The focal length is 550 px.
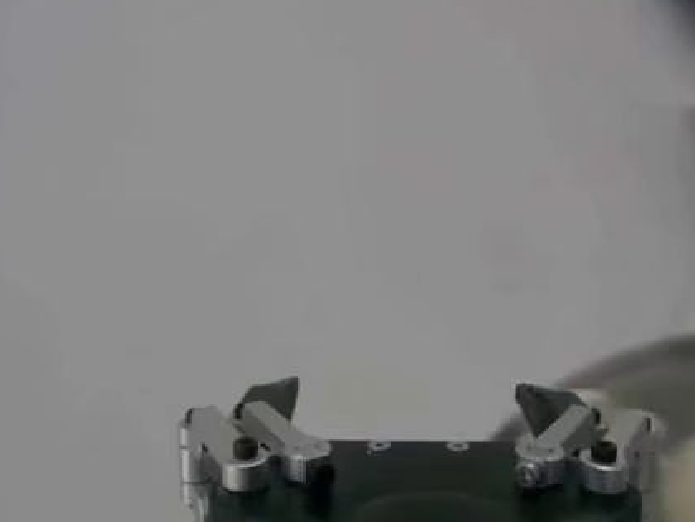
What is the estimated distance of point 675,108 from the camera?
814 mm

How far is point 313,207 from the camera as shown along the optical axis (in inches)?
24.07

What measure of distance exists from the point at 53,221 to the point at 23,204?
1.14 inches

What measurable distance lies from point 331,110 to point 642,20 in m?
0.549

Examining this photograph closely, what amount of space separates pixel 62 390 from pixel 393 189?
15.63 inches

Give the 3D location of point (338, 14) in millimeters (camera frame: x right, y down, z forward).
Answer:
(-10, -292, 644)

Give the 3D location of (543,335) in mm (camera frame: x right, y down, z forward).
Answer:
(255, 96, 692)

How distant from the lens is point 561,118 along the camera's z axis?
73.9cm

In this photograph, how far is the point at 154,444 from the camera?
0.528 metres

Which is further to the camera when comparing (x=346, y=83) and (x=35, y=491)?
(x=346, y=83)

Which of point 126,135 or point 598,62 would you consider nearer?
point 126,135

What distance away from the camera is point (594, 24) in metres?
0.780

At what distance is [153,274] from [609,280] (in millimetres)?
588

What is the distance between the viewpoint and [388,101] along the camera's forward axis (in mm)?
655

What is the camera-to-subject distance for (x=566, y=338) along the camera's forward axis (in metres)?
0.702

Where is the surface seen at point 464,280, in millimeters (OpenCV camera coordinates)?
(144, 24, 662)

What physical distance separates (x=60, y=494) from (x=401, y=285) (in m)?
0.391

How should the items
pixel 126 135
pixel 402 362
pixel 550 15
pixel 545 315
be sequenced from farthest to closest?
pixel 550 15 > pixel 545 315 > pixel 402 362 > pixel 126 135

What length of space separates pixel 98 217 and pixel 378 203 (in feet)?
0.965

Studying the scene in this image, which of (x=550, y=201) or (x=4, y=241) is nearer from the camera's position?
(x=4, y=241)

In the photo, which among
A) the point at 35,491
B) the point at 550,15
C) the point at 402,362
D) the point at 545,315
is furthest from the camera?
the point at 550,15

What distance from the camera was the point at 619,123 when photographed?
2.534ft

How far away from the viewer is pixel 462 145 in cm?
68.0
